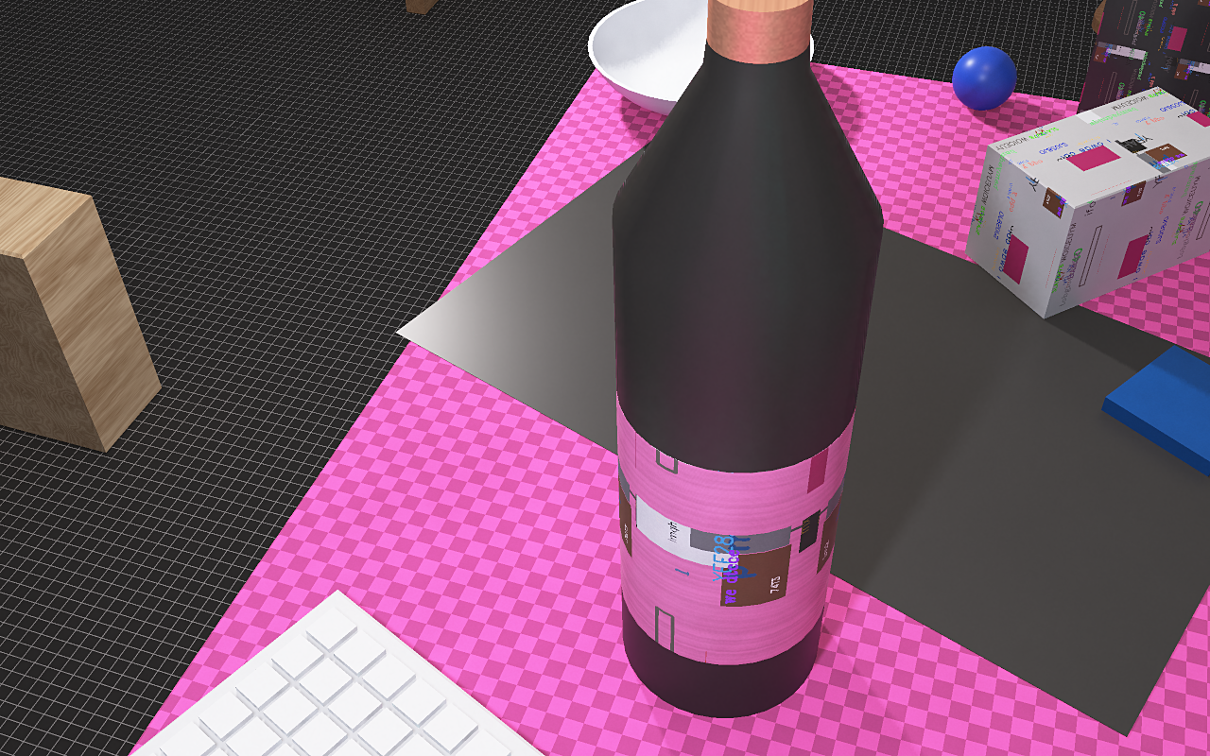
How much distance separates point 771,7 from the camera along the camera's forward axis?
0.351m

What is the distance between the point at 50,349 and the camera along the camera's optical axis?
1.792 meters

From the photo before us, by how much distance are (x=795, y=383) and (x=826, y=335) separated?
20mm

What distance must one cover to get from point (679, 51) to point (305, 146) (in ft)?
5.696

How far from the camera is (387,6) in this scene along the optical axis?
2.963 metres

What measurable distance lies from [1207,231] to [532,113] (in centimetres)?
197.8

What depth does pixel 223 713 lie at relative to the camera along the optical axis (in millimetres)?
530

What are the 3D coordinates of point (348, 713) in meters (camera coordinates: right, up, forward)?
(-0.107, -0.140, 0.529)

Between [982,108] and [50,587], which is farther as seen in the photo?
[50,587]

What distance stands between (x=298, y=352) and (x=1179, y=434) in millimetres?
1652

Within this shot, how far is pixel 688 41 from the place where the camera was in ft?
3.103

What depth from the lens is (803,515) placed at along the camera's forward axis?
460 millimetres

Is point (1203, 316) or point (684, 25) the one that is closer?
point (1203, 316)

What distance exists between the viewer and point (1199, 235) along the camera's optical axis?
29.37 inches

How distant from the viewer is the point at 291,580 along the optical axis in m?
0.601

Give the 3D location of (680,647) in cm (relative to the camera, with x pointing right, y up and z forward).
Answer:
(3.0, -10.9, 51.5)

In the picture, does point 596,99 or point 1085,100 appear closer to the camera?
point 1085,100
